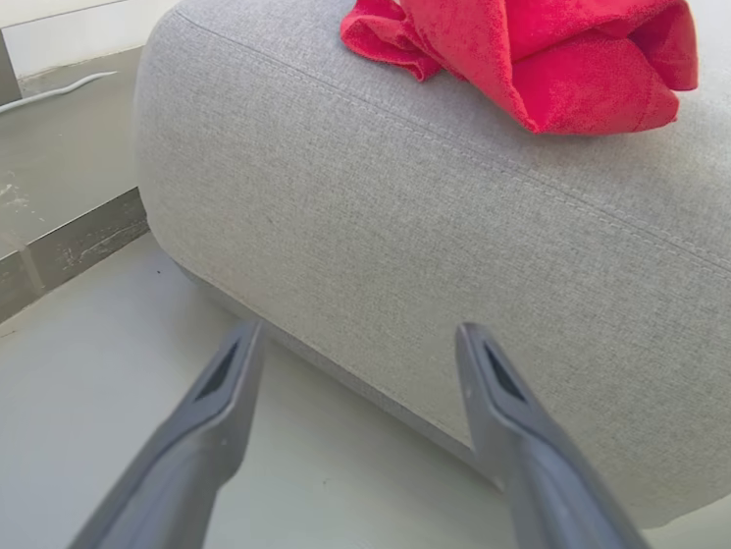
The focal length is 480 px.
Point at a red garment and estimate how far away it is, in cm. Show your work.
Position in the image: (573, 43)
Opposite edges: (359, 54), (696, 54)
Size in the image = 696 − 359 = 337 px
Real size ≈ 18.6 cm
Distance from the camera = focal length × real size / size in the image = 480 × 18.6 / 337 = 26.5 cm
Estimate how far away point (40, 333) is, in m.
0.505
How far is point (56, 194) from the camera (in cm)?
54.8
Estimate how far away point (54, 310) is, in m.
0.527
